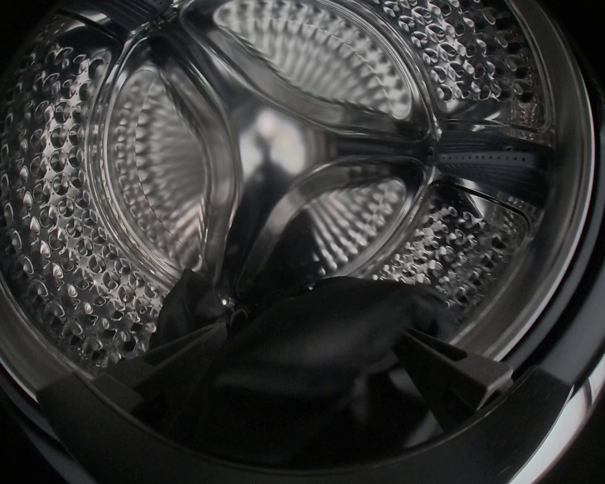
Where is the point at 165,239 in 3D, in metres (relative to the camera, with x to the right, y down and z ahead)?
(-0.201, -0.003, 0.203)

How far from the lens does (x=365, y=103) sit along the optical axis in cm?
16.0

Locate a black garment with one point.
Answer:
(326,335)

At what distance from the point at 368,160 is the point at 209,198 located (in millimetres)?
195

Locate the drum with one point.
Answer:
[153, 161]

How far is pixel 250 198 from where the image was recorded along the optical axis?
16.9 centimetres

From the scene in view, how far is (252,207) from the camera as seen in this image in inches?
6.84

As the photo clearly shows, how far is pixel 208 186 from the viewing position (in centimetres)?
16.0

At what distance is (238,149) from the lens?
145mm

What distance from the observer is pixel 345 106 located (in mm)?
152

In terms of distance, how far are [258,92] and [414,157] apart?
23.1 centimetres

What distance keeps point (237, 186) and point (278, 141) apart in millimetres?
62

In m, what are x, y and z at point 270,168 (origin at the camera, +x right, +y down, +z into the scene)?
(-0.032, -0.074, 0.160)

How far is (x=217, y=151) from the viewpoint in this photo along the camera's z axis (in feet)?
0.475

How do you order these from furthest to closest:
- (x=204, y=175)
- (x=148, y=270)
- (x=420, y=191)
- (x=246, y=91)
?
(x=420, y=191) > (x=148, y=270) > (x=204, y=175) > (x=246, y=91)

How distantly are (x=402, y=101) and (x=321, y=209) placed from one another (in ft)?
0.673

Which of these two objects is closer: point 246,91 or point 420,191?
point 246,91

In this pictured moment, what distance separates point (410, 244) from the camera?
25.2cm

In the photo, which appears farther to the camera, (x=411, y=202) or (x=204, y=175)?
(x=411, y=202)
